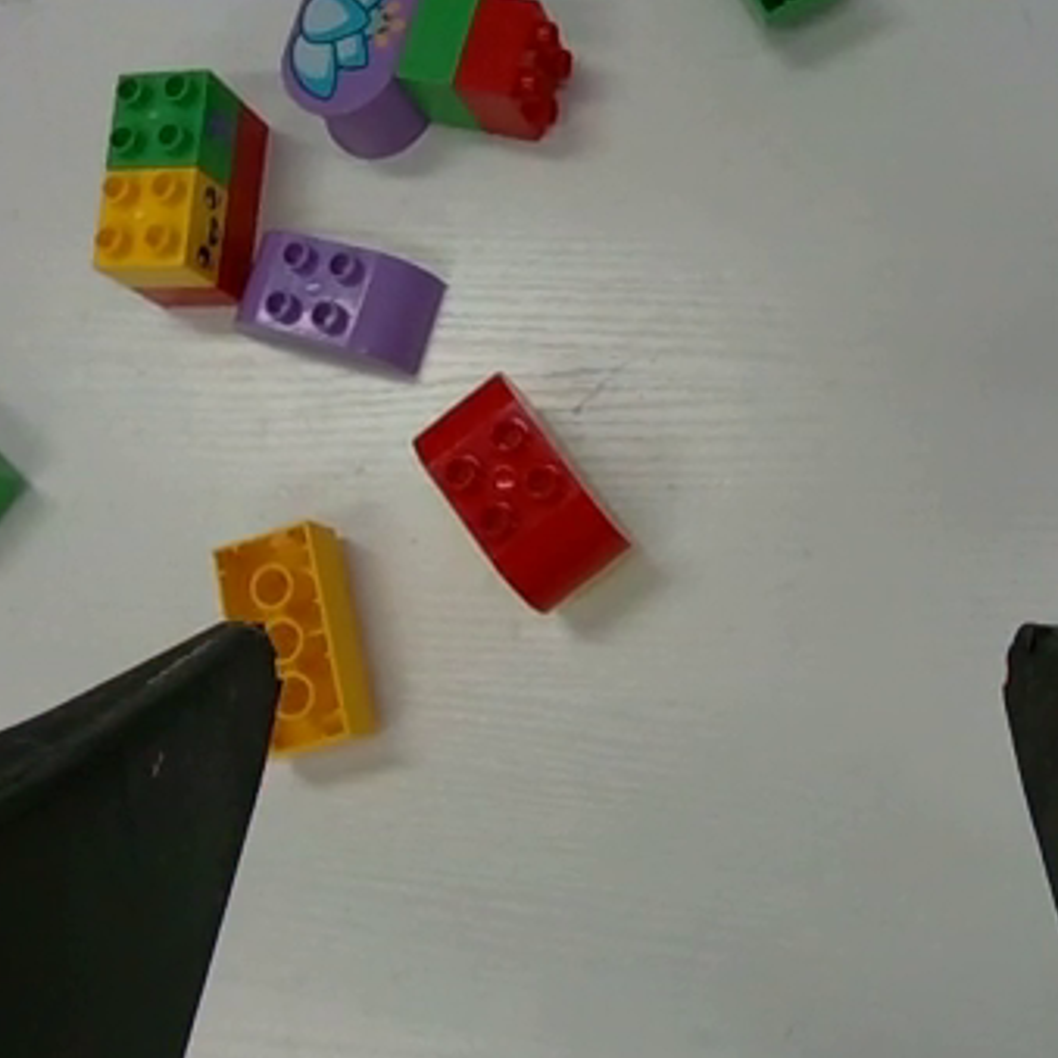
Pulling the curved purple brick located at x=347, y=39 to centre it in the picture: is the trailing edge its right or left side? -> left
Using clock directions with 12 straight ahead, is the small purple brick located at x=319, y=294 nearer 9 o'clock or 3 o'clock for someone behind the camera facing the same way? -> 9 o'clock
